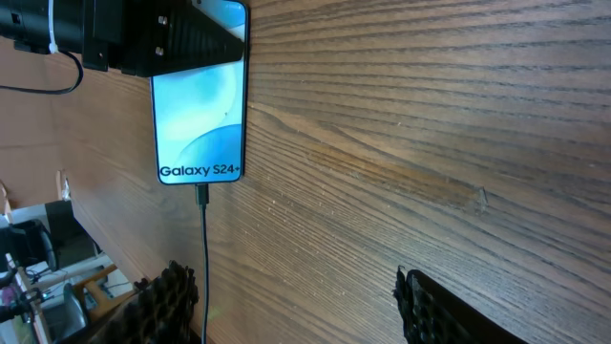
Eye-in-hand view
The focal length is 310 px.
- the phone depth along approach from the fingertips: 20.0 cm.
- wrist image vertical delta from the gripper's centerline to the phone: Up 1.8 cm.
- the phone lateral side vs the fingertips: Left.
